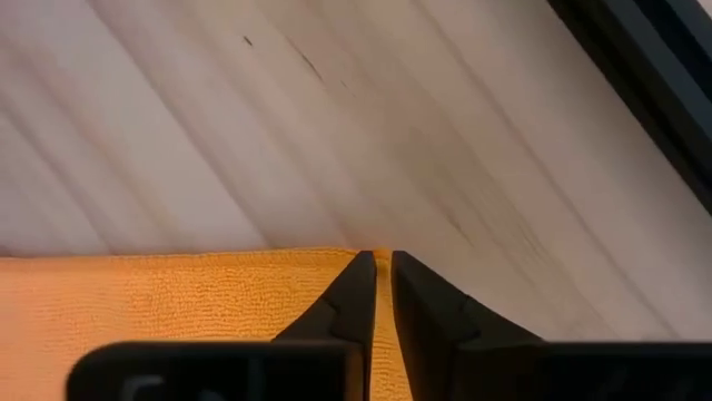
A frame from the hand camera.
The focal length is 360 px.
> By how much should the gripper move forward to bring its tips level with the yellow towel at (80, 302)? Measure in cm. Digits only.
3.0
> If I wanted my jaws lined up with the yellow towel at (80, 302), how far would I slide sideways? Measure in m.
left 0.126
